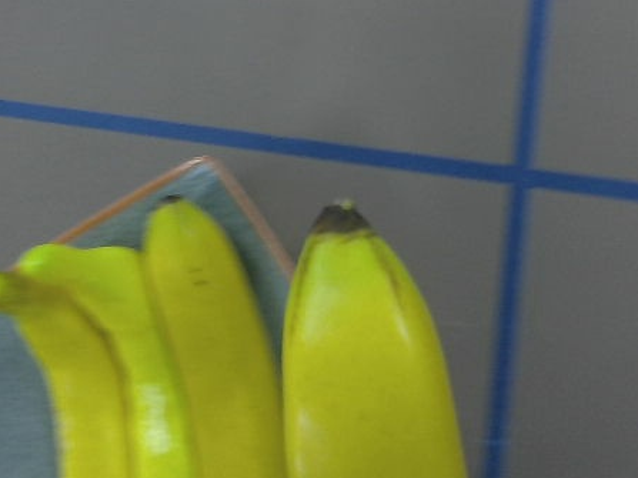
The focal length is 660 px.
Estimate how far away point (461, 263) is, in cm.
35.7
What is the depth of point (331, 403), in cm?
14.0
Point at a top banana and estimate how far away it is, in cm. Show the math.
Position in the image: (204, 300)
Endpoints: (178, 369), (270, 347)
Apparent size = √((270 − 178)² + (369 − 347)²) = 95 px
Physical size ≈ 4.3 cm
Depth = focal length × physical size ÷ apparent size = 660 × 4.3 ÷ 95 = 29.9 cm
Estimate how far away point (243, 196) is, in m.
0.375
